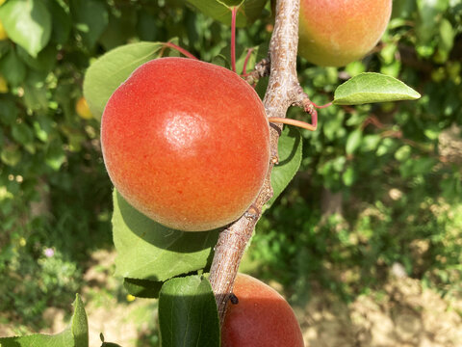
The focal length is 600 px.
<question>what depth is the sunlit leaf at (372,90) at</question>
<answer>17.6 centimetres</answer>
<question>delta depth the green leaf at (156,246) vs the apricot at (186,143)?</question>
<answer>3.5 centimetres</answer>
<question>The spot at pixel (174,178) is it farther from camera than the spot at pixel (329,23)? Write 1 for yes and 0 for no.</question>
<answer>0</answer>
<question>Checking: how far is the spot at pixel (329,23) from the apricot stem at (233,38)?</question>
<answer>4.2 centimetres</answer>
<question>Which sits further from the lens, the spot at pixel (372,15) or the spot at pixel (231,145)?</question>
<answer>the spot at pixel (372,15)</answer>
